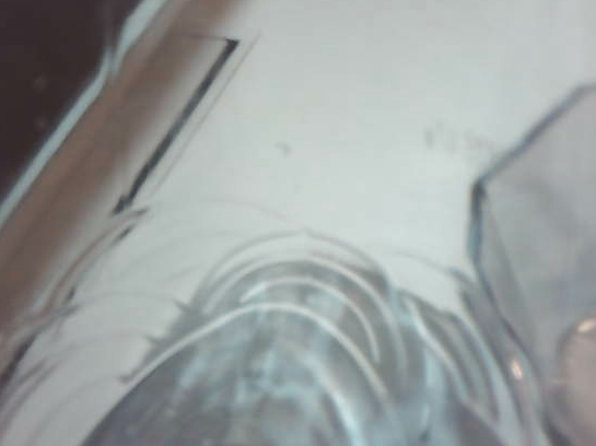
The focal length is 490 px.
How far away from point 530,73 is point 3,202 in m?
0.40

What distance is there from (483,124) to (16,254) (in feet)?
1.14

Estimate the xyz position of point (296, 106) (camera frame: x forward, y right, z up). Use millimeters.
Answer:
(303, -1, 71)

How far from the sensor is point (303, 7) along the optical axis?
34.9 cm

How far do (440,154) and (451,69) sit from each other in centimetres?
5.2

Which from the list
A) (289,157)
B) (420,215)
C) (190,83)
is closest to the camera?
(420,215)

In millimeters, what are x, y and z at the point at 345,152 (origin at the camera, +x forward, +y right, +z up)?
(266, 25, 38)

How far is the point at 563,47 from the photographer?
0.23 metres

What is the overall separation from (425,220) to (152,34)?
0.34 m

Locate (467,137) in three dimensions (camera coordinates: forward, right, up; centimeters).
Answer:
(23.0, 7.9, 4.0)

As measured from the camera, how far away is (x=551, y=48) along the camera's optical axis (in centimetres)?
22.9

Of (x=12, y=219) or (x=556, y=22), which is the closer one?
(x=556, y=22)

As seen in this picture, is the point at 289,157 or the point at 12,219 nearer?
the point at 289,157

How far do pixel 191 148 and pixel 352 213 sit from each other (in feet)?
0.47

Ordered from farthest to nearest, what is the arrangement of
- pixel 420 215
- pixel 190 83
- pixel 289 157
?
1. pixel 190 83
2. pixel 289 157
3. pixel 420 215

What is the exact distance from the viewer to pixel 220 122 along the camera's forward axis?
1.101 feet

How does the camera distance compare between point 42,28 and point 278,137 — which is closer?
point 278,137

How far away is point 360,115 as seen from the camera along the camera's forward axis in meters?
0.27

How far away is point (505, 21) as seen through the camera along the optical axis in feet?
0.82

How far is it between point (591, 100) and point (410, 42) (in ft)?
0.35

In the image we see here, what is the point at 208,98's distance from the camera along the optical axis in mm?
357

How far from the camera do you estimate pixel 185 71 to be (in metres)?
0.39

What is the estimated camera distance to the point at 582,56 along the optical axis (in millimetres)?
218
